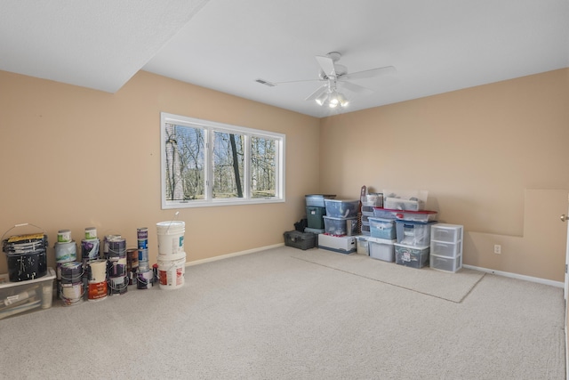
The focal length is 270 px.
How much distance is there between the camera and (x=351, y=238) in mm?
4844

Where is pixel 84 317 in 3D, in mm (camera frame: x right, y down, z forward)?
(-1844, 1174, 2500)

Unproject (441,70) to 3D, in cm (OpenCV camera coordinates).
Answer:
(198, -150, 342)

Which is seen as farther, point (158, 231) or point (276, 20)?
point (158, 231)

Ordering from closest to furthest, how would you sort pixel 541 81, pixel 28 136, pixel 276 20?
pixel 276 20 < pixel 28 136 < pixel 541 81

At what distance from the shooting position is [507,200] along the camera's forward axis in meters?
3.72

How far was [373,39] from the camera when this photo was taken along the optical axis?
268 cm

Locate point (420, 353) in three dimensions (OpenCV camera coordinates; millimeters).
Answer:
(990, 1195, 1977)

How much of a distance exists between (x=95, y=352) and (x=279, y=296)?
65.1 inches

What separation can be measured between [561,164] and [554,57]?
49.8 inches

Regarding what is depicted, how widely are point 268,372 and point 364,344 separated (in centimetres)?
78

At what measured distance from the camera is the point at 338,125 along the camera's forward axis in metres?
5.71

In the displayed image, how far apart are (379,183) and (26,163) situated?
197 inches

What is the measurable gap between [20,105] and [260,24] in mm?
2603

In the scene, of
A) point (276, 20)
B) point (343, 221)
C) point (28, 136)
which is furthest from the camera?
point (343, 221)

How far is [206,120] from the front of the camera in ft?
13.6

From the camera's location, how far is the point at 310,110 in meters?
5.41

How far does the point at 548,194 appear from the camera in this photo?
335 cm

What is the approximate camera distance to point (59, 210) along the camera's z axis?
118 inches

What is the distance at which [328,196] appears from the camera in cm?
544

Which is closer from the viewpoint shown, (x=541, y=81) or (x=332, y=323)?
(x=332, y=323)

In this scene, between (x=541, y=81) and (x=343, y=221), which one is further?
(x=343, y=221)

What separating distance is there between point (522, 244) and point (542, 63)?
7.28 ft
